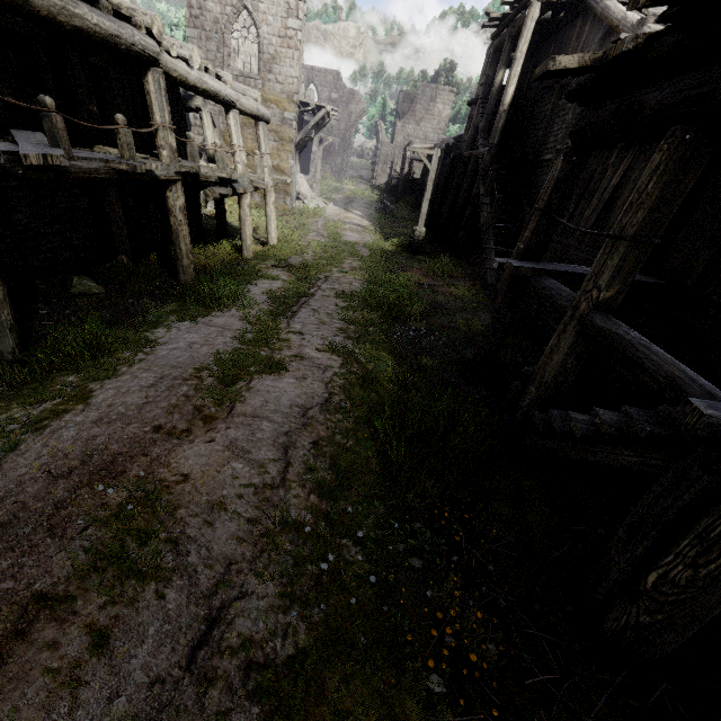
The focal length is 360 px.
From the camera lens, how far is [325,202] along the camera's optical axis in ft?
92.1

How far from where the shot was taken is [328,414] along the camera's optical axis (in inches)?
197

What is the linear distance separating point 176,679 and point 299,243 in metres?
14.5

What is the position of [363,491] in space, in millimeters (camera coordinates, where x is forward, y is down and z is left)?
(4012, 1461, -31)

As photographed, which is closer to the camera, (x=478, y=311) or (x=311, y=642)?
(x=311, y=642)

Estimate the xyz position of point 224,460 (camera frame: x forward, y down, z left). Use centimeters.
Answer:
(399, 110, 150)

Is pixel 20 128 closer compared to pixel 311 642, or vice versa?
pixel 311 642

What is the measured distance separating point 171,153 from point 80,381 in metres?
6.10

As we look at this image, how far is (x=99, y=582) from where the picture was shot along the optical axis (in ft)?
8.82

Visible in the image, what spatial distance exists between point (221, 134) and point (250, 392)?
22706mm

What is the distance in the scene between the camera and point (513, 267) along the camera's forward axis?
18.2ft

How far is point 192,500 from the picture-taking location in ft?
11.4

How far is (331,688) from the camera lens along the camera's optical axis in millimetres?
2410

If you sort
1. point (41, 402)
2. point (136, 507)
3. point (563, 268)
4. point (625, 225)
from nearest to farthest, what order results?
point (136, 507) < point (625, 225) < point (41, 402) < point (563, 268)

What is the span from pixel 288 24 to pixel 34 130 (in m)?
18.4

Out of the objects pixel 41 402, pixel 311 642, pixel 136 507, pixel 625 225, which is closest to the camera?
pixel 311 642

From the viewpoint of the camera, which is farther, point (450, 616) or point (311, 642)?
point (450, 616)

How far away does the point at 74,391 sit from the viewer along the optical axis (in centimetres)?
460

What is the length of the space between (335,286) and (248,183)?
495cm

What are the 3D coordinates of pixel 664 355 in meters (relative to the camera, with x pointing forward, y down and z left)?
(3.15, -0.04, -2.65)

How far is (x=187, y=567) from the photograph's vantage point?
2918 millimetres

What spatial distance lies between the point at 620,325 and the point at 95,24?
9.27 meters

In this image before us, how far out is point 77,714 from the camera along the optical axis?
6.81 feet
